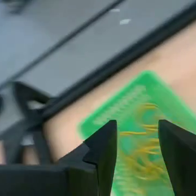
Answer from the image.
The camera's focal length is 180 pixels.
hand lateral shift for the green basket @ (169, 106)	Right 4.9 cm.
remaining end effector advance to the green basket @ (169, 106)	10.6 cm.
